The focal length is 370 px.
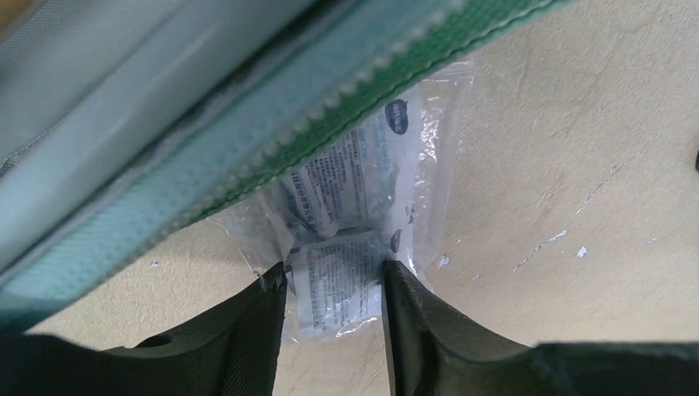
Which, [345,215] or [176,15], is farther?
[345,215]

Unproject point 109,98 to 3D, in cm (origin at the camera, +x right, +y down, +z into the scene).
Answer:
(-6.1, -2.5, 9.6)

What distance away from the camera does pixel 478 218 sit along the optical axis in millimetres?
153

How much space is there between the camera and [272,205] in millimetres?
140

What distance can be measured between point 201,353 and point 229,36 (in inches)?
2.74

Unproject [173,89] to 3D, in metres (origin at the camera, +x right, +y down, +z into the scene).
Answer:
(-0.043, -0.027, 0.093)

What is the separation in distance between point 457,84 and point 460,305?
11.7 centimetres

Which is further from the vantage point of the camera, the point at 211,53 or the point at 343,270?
the point at 343,270

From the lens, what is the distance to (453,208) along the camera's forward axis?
0.485 ft

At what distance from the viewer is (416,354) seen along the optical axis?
9.0cm

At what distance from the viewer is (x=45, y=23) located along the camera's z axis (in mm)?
89

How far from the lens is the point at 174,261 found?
14.4 centimetres

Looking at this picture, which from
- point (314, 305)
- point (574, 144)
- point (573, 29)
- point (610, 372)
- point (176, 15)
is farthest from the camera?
point (314, 305)

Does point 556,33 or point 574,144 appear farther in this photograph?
point 574,144

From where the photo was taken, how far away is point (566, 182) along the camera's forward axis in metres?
0.15

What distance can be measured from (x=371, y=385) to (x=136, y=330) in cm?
13.6

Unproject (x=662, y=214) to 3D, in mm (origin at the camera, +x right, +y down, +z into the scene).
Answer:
(146, 8, 168)

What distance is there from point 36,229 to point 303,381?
16.0 centimetres

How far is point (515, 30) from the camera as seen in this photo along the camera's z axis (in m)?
0.11

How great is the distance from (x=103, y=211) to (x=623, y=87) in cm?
16.3

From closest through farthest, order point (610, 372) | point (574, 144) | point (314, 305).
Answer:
point (610, 372) → point (574, 144) → point (314, 305)

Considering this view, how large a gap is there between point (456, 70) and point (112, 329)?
0.568 ft

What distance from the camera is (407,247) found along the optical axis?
0.15 metres
